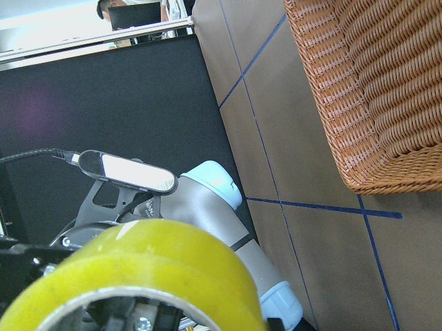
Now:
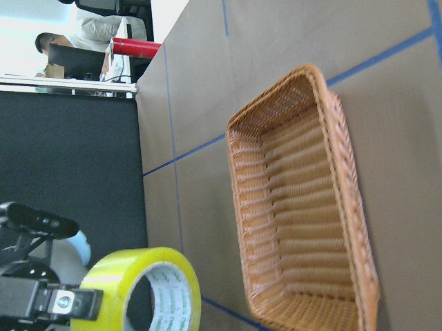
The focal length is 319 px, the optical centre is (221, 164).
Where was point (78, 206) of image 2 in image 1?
[167, 149]
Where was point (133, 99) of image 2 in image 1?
[193, 34]
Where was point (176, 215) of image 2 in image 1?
[257, 133]
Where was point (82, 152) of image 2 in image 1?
[158, 98]
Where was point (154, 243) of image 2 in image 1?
[243, 170]
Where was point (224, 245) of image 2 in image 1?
[310, 140]
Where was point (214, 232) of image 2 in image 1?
[296, 131]
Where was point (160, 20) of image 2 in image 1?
out of view
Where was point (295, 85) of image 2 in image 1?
out of view
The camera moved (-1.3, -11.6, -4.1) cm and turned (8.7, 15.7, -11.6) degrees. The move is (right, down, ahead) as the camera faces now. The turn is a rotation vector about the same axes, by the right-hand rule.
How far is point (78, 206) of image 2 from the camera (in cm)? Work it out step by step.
Match in image 1: (167, 149)
Lens distortion: small
Without the rotation = (167, 149) rotated by (-8.7, -15.7, 11.6) degrees = (70, 177)
Shift in y = 177 - 206 = -29 px
Pixels from centre = 177 - 164 = 13 px
Depth = (focal length · move down - pixels from centre · move ahead) / shift = (319 · (-11.6) - 13 · (-4.1)) / (-29) = (-3700.4 - (-53.3)) / (-29) = -3647.1 / (-29) = 125.8 cm
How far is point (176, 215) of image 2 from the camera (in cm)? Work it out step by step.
Match in image 1: (257, 133)
Lens distortion: small
Without the rotation = (257, 133) rotated by (-8.7, -15.7, 11.6) degrees = (170, 180)
Shift in y = 180 - 215 = -35 px
Pixels from centre = 180 - 164 = 16 px
Depth = (focal length · move down - pixels from centre · move ahead) / shift = (319 · (-11.6) - 16 · (-4.1)) / (-35) = (-3700.4 - (-65.6)) / (-35) = -3634.8 / (-35) = 103.9 cm
